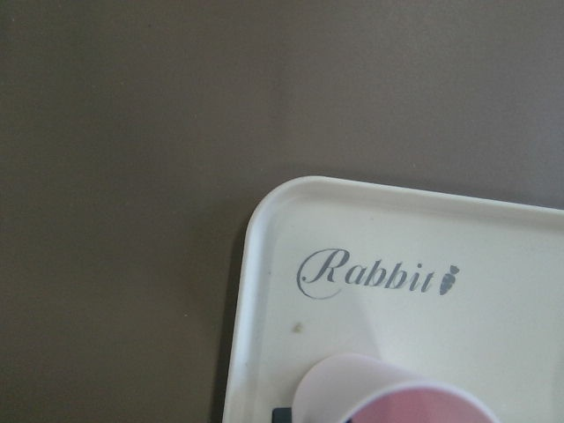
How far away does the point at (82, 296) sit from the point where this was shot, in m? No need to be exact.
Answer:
0.21 m
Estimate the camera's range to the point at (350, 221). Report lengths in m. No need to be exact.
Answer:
0.22 m
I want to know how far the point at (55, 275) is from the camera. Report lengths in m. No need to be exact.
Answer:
0.21 m
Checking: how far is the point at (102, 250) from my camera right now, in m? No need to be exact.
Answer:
0.21 m
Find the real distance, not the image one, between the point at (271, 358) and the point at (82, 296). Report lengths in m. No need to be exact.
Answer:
0.10 m
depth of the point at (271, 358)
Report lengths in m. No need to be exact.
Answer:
0.22 m
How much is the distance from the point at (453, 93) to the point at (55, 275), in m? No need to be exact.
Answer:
0.23 m
